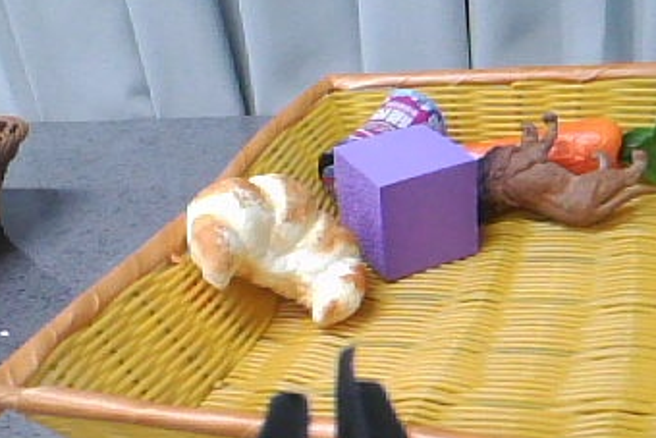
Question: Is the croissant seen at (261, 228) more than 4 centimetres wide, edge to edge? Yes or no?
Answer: Yes

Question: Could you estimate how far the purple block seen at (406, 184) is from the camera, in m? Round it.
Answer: 0.49 metres

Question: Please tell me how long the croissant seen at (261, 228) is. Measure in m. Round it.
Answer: 0.10 metres

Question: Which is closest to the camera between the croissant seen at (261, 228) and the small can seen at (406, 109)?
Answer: The croissant

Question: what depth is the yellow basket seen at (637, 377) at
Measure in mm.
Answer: 407 millimetres

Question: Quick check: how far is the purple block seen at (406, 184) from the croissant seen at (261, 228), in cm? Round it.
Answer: 8 centimetres

